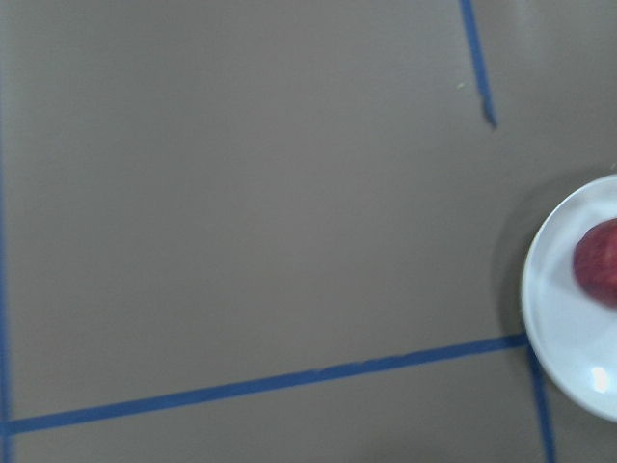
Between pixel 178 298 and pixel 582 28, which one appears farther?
pixel 582 28

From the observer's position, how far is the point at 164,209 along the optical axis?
0.365 meters

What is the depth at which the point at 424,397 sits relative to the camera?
35.4cm

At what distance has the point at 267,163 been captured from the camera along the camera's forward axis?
0.371 m

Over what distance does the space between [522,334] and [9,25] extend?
498mm

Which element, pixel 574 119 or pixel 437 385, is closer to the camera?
pixel 437 385

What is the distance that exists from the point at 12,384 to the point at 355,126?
341 millimetres

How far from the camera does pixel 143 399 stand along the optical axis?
13.65 inches

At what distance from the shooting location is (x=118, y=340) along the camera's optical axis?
353mm

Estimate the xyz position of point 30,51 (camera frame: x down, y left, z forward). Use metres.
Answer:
(-0.153, 0.233, 0.373)

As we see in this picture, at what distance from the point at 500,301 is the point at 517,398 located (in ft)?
0.254

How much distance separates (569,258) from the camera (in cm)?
36.6

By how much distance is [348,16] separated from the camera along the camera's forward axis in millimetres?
387

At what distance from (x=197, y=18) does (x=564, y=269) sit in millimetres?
371

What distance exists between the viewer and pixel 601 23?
0.396 m

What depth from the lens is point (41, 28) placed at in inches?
14.79

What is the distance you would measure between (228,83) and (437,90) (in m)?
0.177

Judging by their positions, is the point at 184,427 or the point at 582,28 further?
the point at 582,28

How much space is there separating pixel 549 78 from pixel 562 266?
0.163 m

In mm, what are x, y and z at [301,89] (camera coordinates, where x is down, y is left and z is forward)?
(-122, 6, 378)

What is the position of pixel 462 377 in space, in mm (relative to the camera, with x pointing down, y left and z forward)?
(115, -123, 357)
